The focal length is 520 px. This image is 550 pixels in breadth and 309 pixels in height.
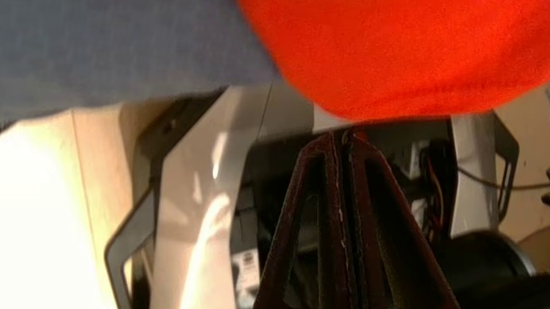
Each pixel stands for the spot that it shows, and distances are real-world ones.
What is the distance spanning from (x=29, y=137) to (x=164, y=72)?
597 millimetres

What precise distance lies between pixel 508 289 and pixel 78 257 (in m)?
0.645

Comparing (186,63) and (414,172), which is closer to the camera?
(186,63)

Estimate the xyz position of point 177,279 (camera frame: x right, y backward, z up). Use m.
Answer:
(-0.115, -0.609, -0.147)

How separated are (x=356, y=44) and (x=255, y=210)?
0.477 m

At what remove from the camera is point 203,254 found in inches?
23.58

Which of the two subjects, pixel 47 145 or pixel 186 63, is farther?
pixel 47 145

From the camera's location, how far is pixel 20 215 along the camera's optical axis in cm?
75.2

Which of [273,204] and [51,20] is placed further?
[273,204]

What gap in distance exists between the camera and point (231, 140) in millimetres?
544

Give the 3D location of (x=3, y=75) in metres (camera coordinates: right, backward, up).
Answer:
(-0.088, -0.171, 0.025)

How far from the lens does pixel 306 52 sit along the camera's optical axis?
18.5 cm

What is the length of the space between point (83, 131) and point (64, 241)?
0.186m

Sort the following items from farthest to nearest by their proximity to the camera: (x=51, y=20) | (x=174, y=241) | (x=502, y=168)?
(x=502, y=168) > (x=174, y=241) > (x=51, y=20)

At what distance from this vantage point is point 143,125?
2.477ft

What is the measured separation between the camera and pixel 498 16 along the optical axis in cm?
18.2

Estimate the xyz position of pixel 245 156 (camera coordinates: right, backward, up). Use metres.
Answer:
(-0.032, -0.559, -0.002)

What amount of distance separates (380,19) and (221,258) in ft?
1.584

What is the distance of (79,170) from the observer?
0.757 metres

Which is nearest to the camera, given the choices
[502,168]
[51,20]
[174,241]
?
[51,20]

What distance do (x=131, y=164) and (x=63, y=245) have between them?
0.168 meters

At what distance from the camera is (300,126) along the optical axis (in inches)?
22.43

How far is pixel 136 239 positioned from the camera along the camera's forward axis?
60.0 centimetres
